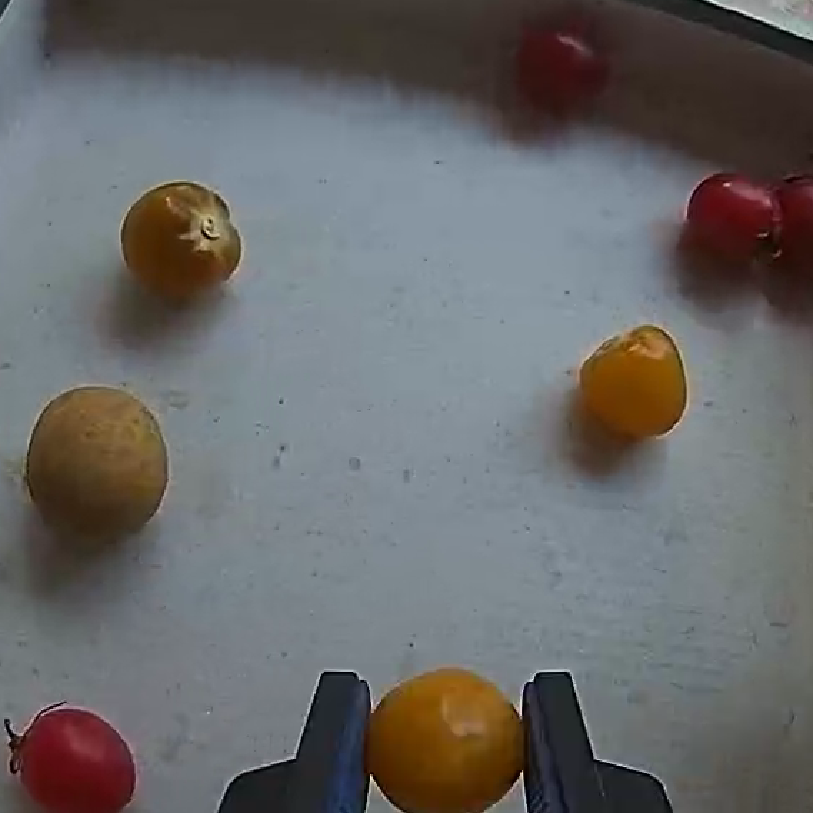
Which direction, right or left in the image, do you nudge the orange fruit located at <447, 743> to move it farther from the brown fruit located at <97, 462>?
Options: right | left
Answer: right
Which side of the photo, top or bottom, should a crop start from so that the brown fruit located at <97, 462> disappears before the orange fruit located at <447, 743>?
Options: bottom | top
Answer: top
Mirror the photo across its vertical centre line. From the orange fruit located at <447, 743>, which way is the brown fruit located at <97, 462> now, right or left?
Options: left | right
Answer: right
